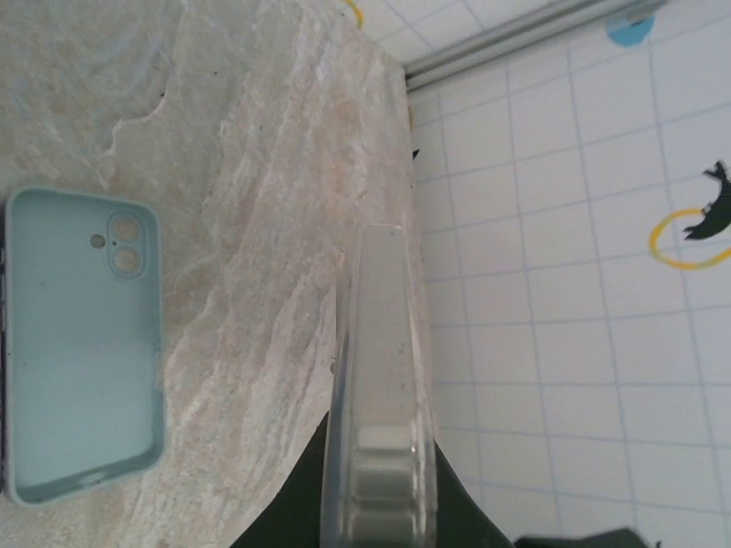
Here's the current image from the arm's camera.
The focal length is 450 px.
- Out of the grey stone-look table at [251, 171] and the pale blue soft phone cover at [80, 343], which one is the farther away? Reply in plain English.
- the grey stone-look table
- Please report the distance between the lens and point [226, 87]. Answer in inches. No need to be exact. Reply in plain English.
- The camera is 13 inches from point [226, 87].
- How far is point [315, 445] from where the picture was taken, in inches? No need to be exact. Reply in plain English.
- Maybe 3 inches.
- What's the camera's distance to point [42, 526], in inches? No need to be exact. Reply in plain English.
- That's 8 inches.
